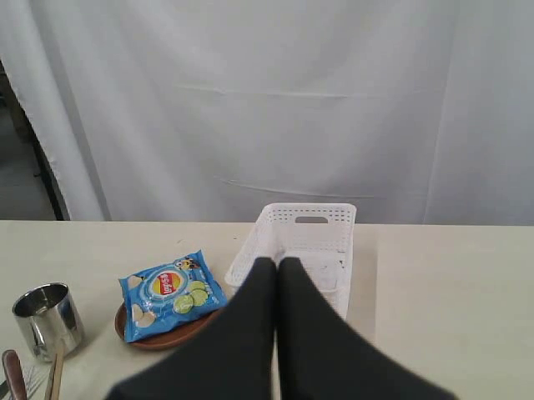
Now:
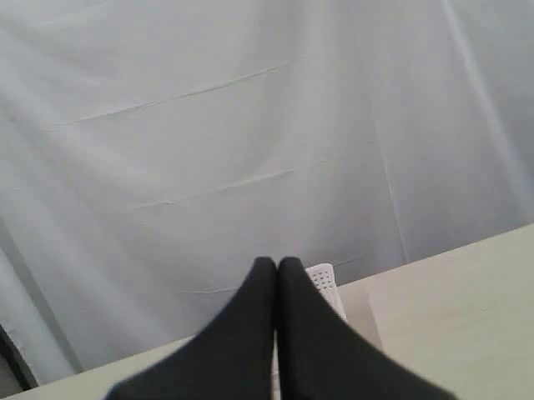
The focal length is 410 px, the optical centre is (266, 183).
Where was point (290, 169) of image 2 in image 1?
[346, 95]
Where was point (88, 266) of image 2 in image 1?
[132, 128]
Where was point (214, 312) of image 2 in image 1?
[233, 203]
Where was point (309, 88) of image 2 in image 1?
[394, 15]
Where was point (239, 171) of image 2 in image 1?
[295, 82]
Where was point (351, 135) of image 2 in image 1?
[420, 79]
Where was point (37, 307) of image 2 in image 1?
[80, 150]
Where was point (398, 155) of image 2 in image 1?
[459, 113]
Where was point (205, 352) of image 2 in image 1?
on the gripper
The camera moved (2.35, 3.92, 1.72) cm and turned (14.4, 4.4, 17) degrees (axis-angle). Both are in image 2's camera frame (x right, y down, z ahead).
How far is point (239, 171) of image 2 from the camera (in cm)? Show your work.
Same point in image 1: (295, 82)
Lens distortion: small
With the camera's turn undone = (295, 82) rotated by (-14.4, -4.4, -17) degrees = (248, 186)
Parallax in y = 186 - 171 = 15 px
Pixels from centre = 186 - 183 = 3 px
Depth = (focal length * move down - pixels from centre * move ahead) / parallax = (410 * 3.92 - 3 * 1.72) / 15 = (1607.2 - 5.16) / 15 = 1602.04 / 15 = 106.8 cm
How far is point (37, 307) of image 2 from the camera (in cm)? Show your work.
Same point in image 1: (80, 150)
Lens distortion: small
With the camera's turn undone = (80, 150) rotated by (-14.4, -4.4, -17) degrees = (49, 318)
Parallax in x = 49 - 37 = 12 px
Pixels from centre = 49 - 266 = -217 px
Depth = (focal length * move right - pixels from centre * move ahead) / parallax = (410 * 2.35 - (-217) * 1.72) / 12 = (963.5 - (-373.24)) / 12 = 1336.74 / 12 = 111.4 cm
